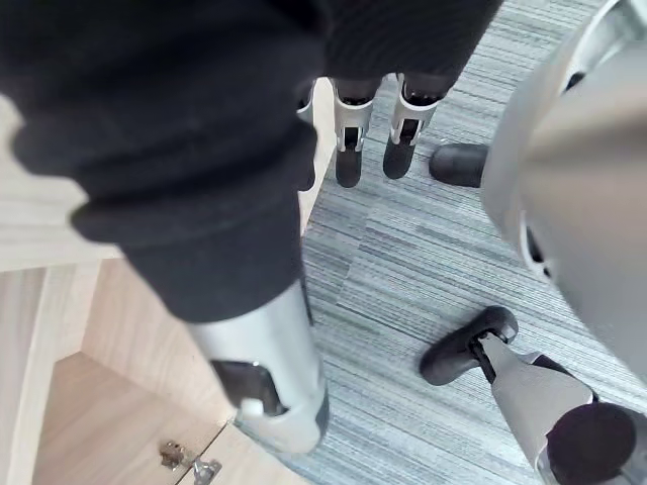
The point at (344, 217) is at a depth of 589 millimeters.
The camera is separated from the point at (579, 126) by 172 millimeters.
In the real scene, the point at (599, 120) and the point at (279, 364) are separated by 211 millimeters, point to point.
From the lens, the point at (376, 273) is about 583 millimeters away.
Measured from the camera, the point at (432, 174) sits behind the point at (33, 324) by 366 millimeters.
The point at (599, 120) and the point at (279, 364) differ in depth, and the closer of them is the point at (279, 364).
